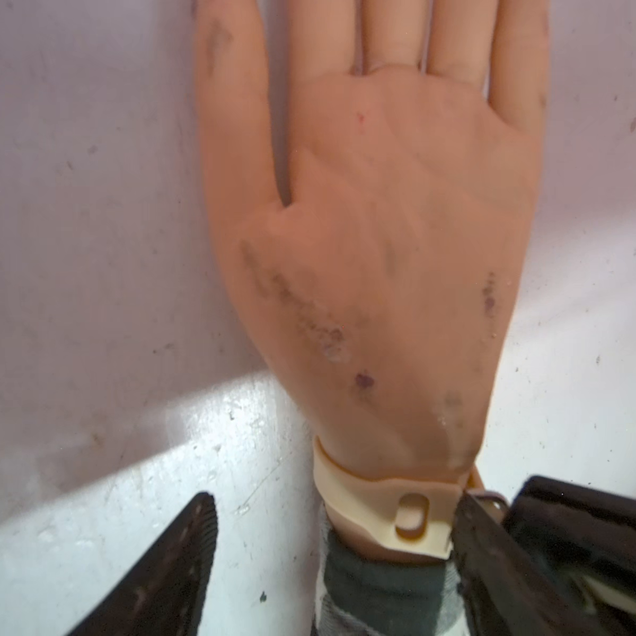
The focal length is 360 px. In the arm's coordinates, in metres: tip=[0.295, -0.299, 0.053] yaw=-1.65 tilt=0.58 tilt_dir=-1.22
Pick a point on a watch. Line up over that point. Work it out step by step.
Watch: pixel (385, 509)
Spot straight below the gripper: (271, 440)
Offset right in the picture ≈ 0.021 m
Offset up in the picture ≈ -0.007 m
Picture right, in the arm's axes = (cos(yaw), sin(yaw)) = (cos(-1.65), sin(-1.65)) = (-0.079, -0.997)
Picture up, in the arm's axes = (-sin(yaw), cos(yaw)) = (0.997, -0.079)
Move = offset right × picture right + offset up × picture up = 0.021 × (-0.079, -0.997) + (-0.007) × (0.997, -0.079) = (-0.009, -0.020) m
Goal = tip + move = (0.295, -0.299) + (-0.009, -0.020) = (0.286, -0.319) m
Distance to move = √((-0.009)² + (-0.020)²) = 0.022 m
Lined up to begin with (within 0.02 m)? 0.022 ≥ 0.02, so no
